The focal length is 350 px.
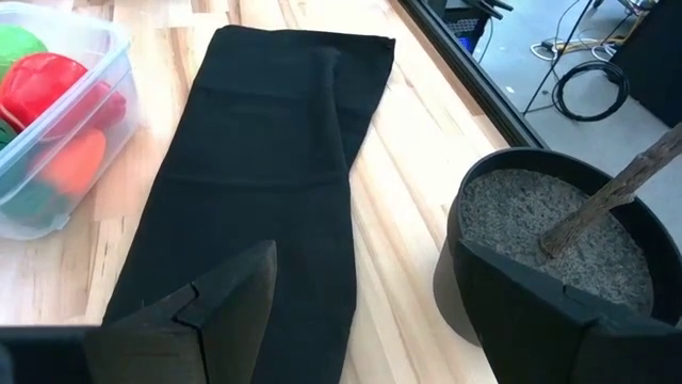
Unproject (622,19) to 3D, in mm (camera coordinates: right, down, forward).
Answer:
(1887, -1164, 2287)

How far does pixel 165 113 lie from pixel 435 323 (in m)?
0.305

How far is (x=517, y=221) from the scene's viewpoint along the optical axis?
0.203 metres

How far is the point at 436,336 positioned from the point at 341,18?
0.416m

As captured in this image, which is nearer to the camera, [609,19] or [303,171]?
[303,171]

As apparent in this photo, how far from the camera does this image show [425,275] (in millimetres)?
264

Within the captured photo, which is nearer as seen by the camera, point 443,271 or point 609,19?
point 443,271

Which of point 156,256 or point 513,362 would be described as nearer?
point 513,362

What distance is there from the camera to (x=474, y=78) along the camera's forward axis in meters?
0.396

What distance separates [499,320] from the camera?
0.084m

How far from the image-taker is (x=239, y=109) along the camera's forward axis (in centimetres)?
34.1

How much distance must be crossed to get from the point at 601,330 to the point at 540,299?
0.013 m

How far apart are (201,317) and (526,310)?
0.215ft

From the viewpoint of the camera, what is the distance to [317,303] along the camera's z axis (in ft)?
0.780

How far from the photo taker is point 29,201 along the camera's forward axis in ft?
0.715

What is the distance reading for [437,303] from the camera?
0.250 m

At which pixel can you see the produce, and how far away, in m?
(43, 85), 0.233 m

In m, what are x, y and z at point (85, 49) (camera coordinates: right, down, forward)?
(-0.213, -0.122, 0.289)
